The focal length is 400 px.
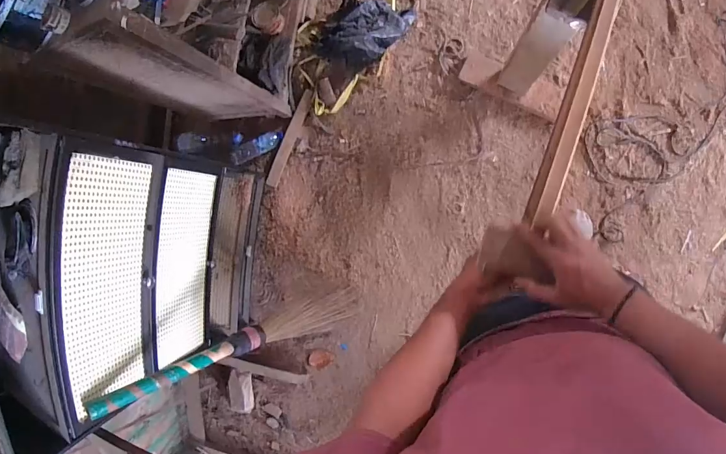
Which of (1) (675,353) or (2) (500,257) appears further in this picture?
(2) (500,257)

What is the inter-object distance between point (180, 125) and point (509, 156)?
1.308m

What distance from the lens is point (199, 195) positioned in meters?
1.061

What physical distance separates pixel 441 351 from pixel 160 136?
5.196ft

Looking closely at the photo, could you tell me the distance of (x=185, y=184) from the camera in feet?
3.238

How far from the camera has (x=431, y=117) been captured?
138.5 cm

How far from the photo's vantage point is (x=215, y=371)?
1.558 meters

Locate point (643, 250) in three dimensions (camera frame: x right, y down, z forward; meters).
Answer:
(1.011, 0.080, 1.195)

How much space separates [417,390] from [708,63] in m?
1.691

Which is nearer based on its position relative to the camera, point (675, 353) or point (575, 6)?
point (675, 353)

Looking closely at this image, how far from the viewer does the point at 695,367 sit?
296 millimetres

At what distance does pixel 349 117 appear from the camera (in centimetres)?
145.9

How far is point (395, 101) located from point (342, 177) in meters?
0.334

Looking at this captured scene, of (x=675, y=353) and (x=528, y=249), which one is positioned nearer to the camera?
(x=675, y=353)

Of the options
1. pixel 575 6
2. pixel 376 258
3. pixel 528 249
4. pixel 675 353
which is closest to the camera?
pixel 675 353

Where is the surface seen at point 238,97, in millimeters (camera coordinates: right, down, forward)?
(-426, -412, 1220)

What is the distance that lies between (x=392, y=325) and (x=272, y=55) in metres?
1.039

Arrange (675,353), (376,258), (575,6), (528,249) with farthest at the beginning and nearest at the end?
(376,258), (575,6), (528,249), (675,353)

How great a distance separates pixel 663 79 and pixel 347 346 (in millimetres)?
1627

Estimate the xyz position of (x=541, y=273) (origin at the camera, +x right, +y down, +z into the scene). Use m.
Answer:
(0.231, 0.061, 0.482)

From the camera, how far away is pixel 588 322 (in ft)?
1.489

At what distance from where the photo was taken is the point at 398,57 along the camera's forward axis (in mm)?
1402

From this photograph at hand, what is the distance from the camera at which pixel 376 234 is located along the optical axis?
144.5cm
